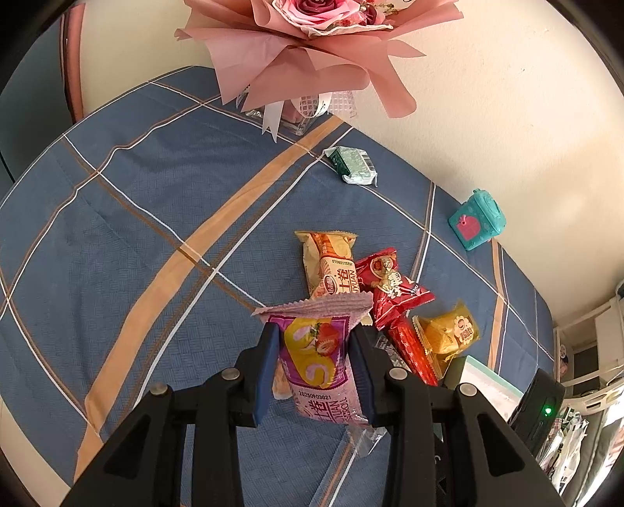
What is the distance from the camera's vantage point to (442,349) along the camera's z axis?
21.5 cm

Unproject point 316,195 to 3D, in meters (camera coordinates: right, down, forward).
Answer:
(0.007, -0.091, 0.290)

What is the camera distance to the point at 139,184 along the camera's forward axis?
0.216m

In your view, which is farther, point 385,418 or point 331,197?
point 331,197

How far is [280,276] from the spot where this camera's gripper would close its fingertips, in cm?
10.8

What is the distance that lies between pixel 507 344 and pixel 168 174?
59.2cm

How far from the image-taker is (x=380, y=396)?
71mm

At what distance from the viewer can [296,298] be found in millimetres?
227

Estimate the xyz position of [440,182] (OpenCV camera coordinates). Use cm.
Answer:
(26.6, -17.6, 41.6)

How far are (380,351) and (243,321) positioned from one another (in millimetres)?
139

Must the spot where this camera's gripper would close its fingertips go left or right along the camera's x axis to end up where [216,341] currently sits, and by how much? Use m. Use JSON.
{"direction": "left", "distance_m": 0.080}

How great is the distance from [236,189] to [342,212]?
0.431 ft

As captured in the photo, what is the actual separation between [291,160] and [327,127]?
140 mm

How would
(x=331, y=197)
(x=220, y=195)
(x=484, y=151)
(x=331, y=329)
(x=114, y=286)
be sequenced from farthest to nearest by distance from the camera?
(x=484, y=151) → (x=331, y=197) → (x=220, y=195) → (x=114, y=286) → (x=331, y=329)

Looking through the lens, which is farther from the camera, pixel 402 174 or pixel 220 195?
pixel 402 174

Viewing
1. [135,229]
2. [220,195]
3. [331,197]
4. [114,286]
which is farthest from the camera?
[331,197]

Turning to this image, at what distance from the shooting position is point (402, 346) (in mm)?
214

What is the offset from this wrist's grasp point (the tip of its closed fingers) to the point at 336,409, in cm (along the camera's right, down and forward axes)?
(1.4, 4.4, -1.5)

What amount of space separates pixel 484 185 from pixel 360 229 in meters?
0.324

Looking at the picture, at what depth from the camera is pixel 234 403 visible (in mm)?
67

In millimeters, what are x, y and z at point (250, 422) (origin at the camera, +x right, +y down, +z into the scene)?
(-20, 51, 65)

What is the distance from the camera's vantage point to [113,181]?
20.4 centimetres

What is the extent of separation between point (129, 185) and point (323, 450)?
0.350 m

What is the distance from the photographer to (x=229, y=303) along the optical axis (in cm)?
20.4

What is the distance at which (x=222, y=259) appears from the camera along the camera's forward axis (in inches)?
8.58

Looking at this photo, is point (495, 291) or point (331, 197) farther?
point (495, 291)

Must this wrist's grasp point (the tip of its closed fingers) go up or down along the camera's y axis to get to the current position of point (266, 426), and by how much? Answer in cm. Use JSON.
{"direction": "down", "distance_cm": 10.0}
